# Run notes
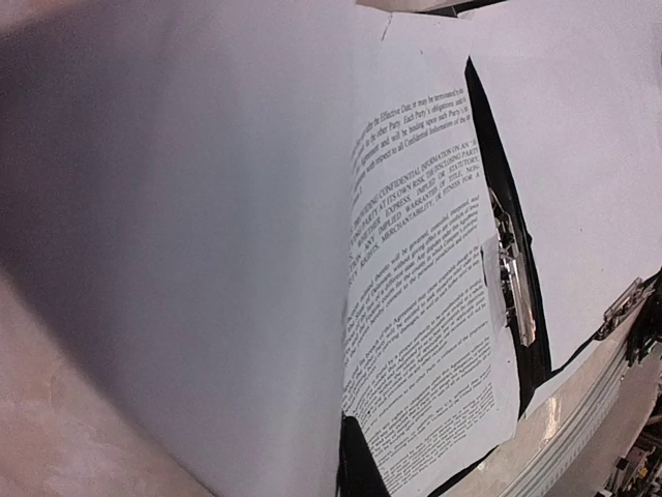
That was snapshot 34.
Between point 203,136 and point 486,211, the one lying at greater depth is point 486,211.
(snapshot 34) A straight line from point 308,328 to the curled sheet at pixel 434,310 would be 0.079 meters long.
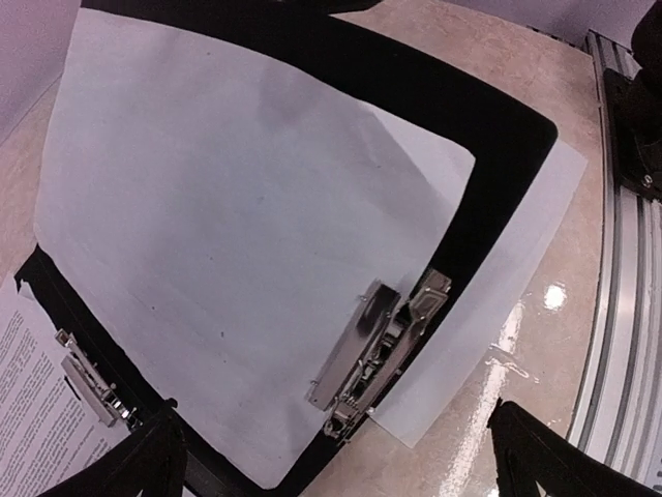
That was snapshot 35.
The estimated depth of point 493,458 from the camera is 0.192 meters.
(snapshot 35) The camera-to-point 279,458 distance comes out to 0.194 meters.
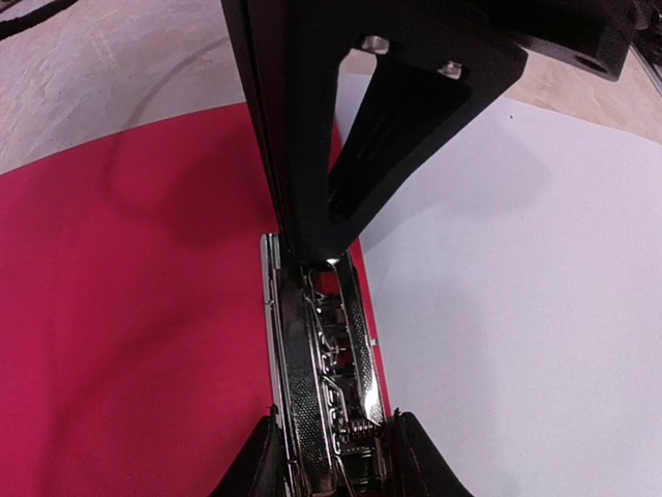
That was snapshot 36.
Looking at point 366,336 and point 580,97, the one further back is point 580,97.
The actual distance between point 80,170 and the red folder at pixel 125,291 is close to 0.073 meters.
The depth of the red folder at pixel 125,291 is 0.116 meters.
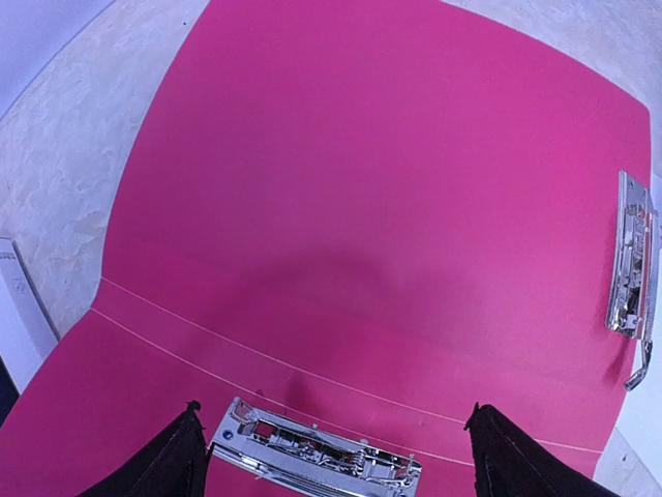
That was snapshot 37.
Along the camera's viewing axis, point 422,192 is 0.184 meters out.
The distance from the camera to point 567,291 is 0.166 meters.
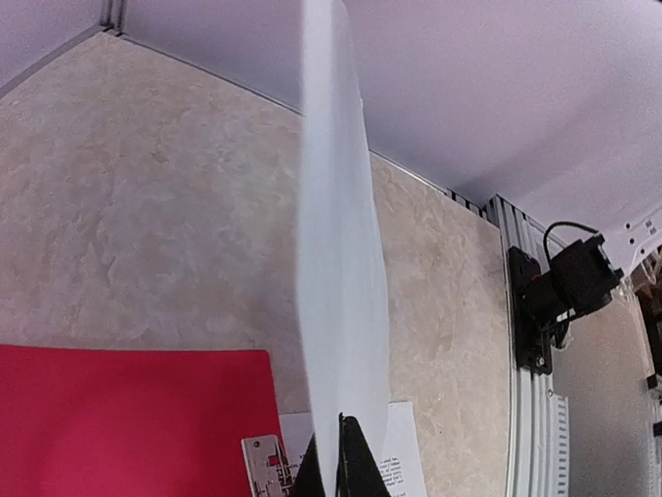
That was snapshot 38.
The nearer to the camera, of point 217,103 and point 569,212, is point 217,103.
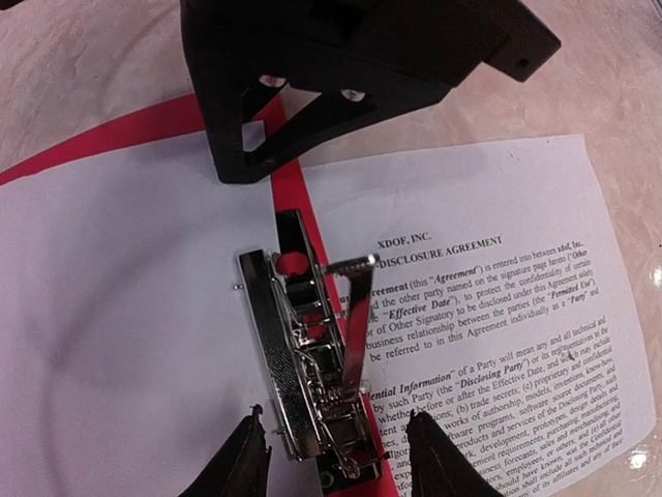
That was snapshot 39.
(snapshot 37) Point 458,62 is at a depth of 0.198 meters.
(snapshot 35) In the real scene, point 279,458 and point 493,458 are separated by 0.135 meters, point to point.
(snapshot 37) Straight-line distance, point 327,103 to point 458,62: 0.088 meters.
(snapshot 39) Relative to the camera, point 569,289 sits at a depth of 0.127 meters.
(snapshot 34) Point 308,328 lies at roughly 0.174 meters from the camera.
